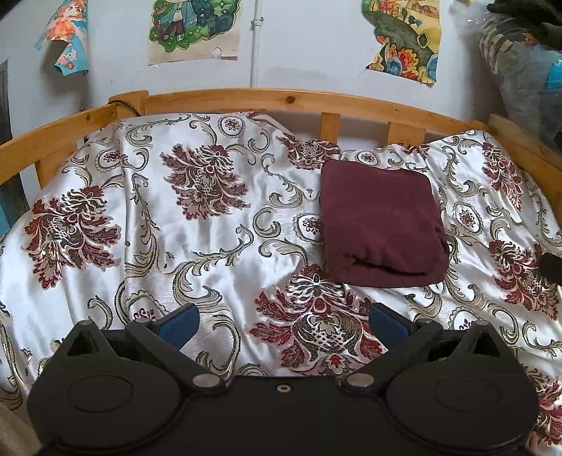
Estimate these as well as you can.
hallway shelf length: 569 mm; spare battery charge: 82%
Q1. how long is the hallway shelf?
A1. the hallway shelf is 569 mm long.

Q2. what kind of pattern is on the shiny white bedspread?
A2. floral with swirling scrolls

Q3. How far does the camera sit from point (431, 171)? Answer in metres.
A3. The camera is 0.510 m from point (431, 171).

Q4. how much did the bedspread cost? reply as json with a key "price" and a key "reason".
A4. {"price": null, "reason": "can't tell the price from a photo"}

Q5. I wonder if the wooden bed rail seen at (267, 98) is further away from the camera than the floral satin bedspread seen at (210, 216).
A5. yes

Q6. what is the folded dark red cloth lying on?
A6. the bedspread

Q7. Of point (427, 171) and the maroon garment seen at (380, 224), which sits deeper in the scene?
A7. Farther: point (427, 171)

